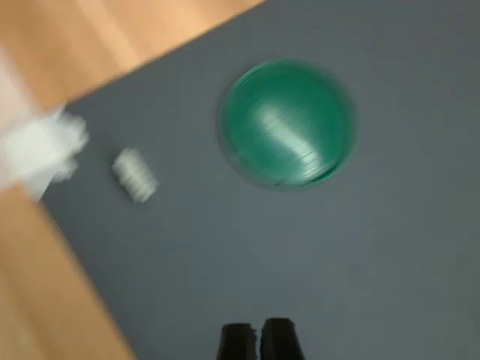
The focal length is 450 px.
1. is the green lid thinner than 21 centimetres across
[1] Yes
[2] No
1
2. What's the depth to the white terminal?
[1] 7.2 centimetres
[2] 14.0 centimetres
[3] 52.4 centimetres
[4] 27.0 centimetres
4
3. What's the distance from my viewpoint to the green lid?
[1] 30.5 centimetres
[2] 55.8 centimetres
1
